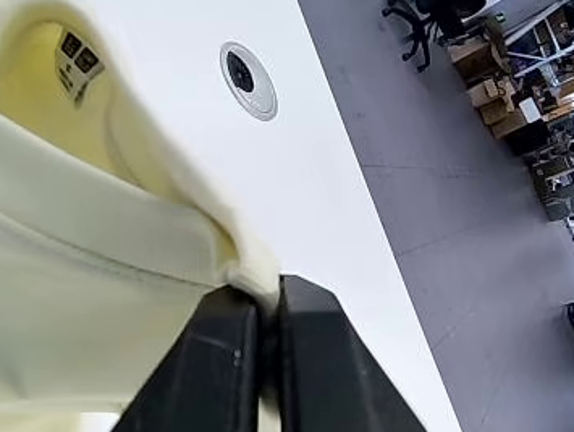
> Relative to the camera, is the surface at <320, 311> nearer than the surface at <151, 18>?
Yes.
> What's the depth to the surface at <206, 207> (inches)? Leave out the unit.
3.6
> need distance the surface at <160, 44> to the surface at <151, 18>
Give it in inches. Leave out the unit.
0.7
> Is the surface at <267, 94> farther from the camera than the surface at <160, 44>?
Yes.
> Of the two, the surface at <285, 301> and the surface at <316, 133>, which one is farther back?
surface at <316, 133>
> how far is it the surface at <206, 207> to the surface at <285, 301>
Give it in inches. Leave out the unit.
1.0
